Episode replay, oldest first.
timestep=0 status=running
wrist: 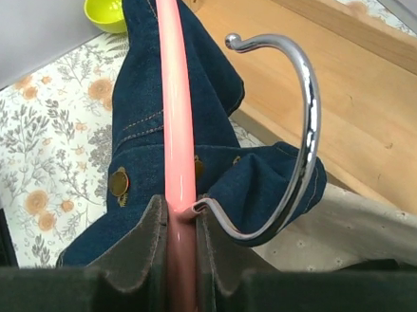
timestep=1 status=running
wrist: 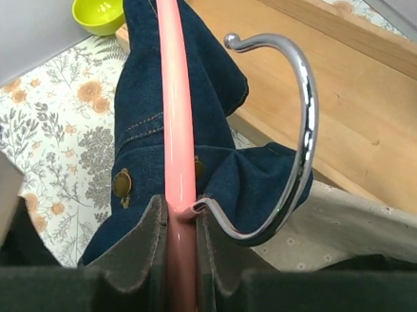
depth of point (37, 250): 20 cm.
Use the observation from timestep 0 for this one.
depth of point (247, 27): 64 cm.
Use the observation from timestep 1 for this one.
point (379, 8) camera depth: 64 cm.
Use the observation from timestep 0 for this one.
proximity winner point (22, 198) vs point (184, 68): Point (184, 68).
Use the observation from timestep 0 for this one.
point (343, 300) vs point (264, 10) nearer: Point (343, 300).
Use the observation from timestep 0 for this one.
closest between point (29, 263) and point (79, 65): Point (29, 263).
